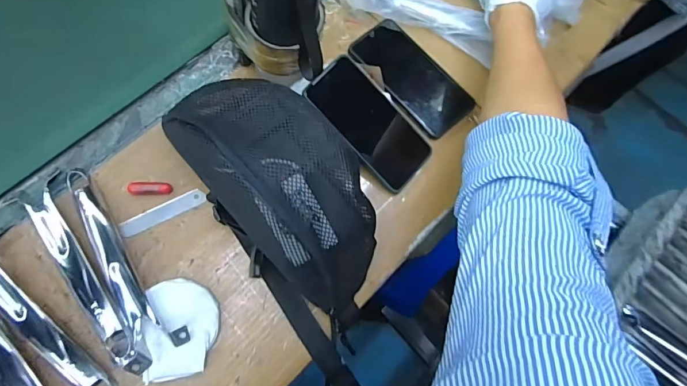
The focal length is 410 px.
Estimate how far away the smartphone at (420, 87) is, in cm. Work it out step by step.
Edges: (367, 32), (457, 124)
Actual span across the view: about 16.6 cm
Span in the image = sqrt((457 - 367)^2 + (124 - 32)^2) = 129 px
Depth = focal length * actual span / span in the image = 410 * 16.6 / 129 = 52.8 cm
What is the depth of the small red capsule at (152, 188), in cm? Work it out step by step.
Edges: (126, 189), (173, 189)
Actual span across the view: about 5.4 cm
Span in the image = 173 - 126 = 47 px
Depth = focal length * actual span / span in the image = 410 * 5.4 / 47 = 47.1 cm
